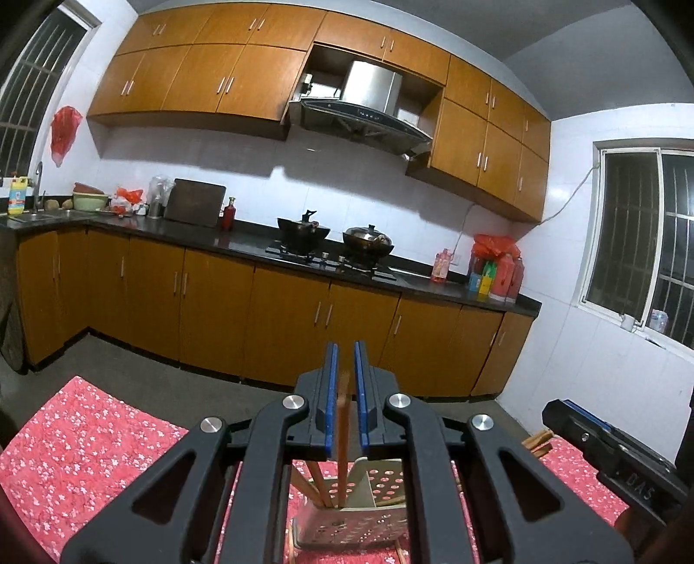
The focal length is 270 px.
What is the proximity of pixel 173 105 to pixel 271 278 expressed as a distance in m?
1.255

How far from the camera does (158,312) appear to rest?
1173 millimetres

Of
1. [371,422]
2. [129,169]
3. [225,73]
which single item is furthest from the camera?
[129,169]

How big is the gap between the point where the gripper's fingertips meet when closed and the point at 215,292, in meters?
1.254

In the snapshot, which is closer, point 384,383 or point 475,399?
point 384,383

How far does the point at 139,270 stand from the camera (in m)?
1.101

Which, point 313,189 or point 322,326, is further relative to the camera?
point 313,189

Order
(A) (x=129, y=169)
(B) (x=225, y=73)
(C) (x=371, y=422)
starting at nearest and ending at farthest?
(C) (x=371, y=422) < (B) (x=225, y=73) < (A) (x=129, y=169)

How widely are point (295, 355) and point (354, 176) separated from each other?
122.0 cm

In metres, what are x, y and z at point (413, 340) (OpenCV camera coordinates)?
(0.377, 0.329, 1.461)

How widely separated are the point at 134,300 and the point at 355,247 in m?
1.320

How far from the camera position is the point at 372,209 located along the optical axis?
1.816 meters

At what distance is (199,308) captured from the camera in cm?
121.1

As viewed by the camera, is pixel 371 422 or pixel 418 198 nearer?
pixel 371 422

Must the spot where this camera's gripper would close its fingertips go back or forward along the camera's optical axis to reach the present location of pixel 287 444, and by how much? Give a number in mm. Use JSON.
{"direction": "back", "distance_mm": 68}

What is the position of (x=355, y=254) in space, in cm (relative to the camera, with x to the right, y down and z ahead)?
(5.5, -15.9, 156.4)

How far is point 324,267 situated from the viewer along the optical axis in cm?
131.3

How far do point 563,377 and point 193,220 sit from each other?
2679 millimetres

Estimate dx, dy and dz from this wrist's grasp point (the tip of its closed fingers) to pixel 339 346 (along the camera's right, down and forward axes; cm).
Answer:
(-3.4, 30.6, 126.2)

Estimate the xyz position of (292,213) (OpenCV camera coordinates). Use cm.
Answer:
(-35.9, -45.6, 172.9)

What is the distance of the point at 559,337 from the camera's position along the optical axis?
137.2 centimetres

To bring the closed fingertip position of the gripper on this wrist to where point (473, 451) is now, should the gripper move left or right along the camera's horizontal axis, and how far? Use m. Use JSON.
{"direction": "right", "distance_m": 0.035}

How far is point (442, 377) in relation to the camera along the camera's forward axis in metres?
1.576

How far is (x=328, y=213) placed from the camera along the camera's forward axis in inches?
69.72

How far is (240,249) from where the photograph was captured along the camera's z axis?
1.237m

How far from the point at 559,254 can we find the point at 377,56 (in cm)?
184.0

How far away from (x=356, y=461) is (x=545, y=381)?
185.6cm
